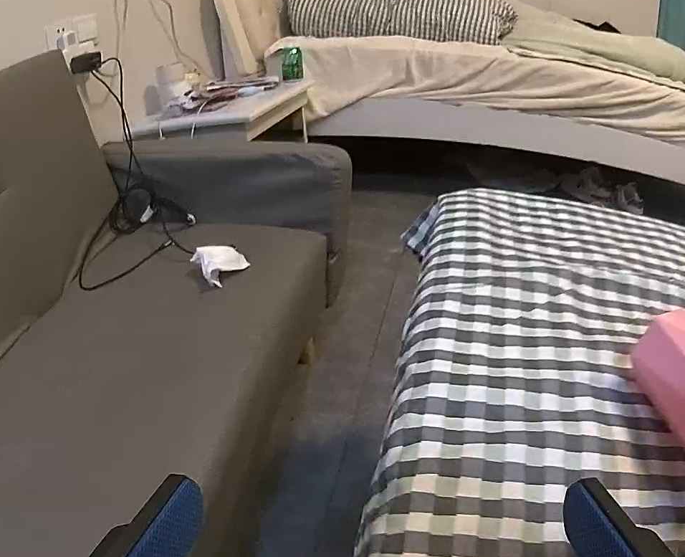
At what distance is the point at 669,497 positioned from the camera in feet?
0.49

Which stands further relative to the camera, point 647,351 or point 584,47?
point 584,47

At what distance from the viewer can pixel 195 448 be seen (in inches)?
17.33

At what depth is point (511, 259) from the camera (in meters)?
0.31

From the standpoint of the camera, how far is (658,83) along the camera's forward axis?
3.824ft

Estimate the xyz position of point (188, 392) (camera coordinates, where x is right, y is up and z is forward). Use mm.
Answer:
(-191, -133, 504)

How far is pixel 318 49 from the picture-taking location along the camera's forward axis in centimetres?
135.8

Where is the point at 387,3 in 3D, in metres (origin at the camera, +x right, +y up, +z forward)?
(0.138, 1.024, 1.397)

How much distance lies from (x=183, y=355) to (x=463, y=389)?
43.8 centimetres

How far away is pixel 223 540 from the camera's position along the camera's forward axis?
1.368 feet

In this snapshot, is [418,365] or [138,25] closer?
[418,365]

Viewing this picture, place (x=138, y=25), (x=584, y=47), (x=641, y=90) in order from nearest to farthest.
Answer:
(x=138, y=25), (x=641, y=90), (x=584, y=47)

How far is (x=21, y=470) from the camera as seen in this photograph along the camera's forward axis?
405mm

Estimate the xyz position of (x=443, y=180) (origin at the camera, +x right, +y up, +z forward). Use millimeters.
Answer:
(395, 403, 1720)

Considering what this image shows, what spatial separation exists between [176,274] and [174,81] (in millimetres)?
667

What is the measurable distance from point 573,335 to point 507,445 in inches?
3.86

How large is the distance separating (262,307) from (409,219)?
2.986 feet

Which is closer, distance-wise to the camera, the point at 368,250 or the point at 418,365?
the point at 418,365

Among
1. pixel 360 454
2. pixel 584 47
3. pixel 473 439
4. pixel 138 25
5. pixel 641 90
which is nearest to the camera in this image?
pixel 473 439

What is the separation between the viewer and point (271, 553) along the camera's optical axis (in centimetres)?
58.3

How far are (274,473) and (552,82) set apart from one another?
1.37 m

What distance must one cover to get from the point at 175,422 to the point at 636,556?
1.620 feet

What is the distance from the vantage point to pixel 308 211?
81.1 centimetres
